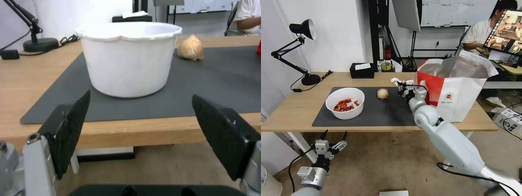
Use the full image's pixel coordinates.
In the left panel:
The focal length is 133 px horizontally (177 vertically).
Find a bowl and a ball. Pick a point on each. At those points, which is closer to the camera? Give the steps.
Bowl: at (129, 58), depth ≈ 21.6 cm
Ball: at (191, 49), depth ≈ 41.6 cm
Comparison: 21.6 < 41.6
Closer to the camera: bowl
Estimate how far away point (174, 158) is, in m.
1.100
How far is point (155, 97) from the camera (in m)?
0.265
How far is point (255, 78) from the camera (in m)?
0.329
